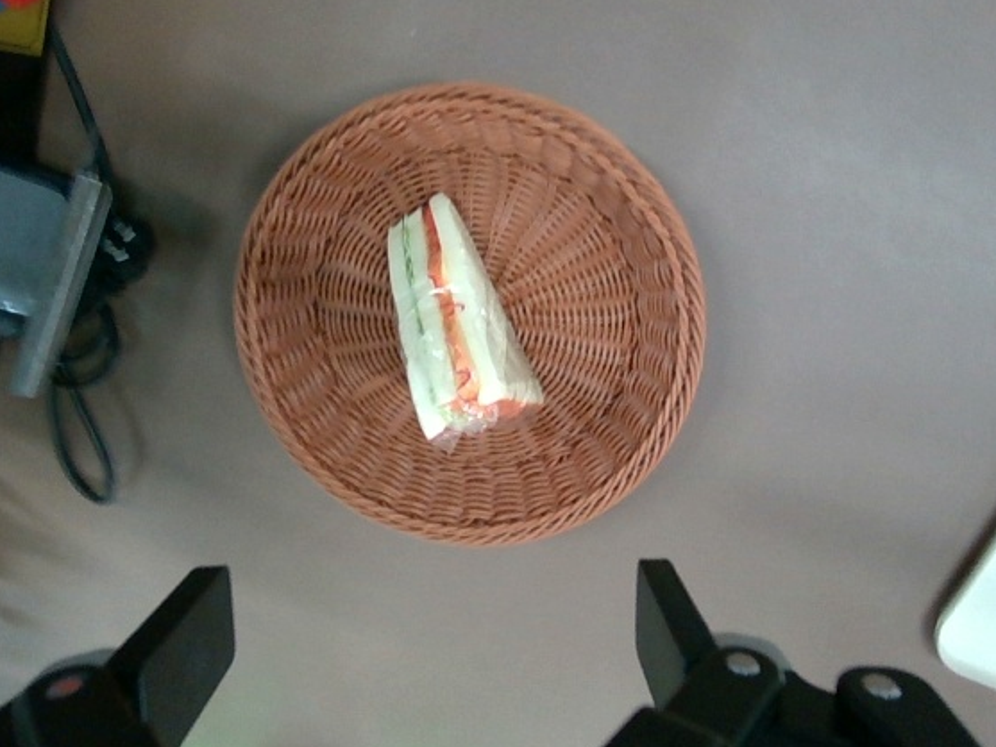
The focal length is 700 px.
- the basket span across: 29.2 cm
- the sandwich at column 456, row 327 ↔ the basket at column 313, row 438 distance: 15.7 cm
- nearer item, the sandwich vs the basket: the sandwich
